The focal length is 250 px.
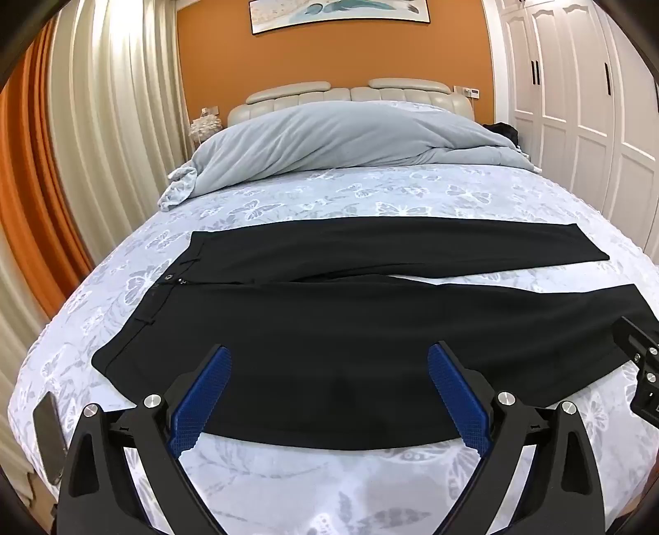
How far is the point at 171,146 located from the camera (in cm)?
163.6

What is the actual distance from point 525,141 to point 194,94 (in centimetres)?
294.5

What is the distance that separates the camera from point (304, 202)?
657 millimetres

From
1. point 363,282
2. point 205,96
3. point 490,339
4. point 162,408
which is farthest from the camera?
point 205,96

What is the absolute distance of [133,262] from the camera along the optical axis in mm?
505

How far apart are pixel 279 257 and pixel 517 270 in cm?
39.9

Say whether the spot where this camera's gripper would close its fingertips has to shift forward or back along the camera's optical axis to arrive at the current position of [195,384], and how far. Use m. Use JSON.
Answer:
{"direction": "back", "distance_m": 0.051}

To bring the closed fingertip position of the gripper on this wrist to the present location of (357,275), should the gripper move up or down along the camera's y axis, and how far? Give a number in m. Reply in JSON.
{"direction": "up", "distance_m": 0.036}

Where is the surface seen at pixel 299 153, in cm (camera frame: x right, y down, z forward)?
(-11.7, -45.7, 86.6)

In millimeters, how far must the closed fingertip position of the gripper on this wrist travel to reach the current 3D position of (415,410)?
131

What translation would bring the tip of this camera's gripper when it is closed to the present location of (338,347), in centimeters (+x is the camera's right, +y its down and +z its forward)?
(0.9, 3.9, 13.3)

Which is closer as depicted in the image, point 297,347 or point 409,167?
point 297,347

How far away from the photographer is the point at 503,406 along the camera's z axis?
6.0cm

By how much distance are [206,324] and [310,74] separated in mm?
2064

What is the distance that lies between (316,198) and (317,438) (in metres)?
0.599

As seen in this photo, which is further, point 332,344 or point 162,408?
point 332,344

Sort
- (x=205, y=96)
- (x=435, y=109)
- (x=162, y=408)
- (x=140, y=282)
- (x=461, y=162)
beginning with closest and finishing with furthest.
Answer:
(x=162, y=408), (x=140, y=282), (x=461, y=162), (x=435, y=109), (x=205, y=96)

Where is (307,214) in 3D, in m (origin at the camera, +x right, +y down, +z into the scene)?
(-0.055, -0.146, 0.586)

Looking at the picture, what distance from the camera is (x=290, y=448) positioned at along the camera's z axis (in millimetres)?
185

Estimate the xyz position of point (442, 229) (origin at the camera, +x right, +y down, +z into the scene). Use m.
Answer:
(0.211, -0.089, 0.446)

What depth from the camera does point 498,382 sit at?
20.0cm

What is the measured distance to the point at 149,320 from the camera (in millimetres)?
318

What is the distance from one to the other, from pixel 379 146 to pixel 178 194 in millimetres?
791

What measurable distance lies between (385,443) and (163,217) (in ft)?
3.127

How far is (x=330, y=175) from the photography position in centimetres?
86.8

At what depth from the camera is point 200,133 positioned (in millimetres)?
1684

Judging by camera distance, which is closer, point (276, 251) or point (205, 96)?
point (276, 251)
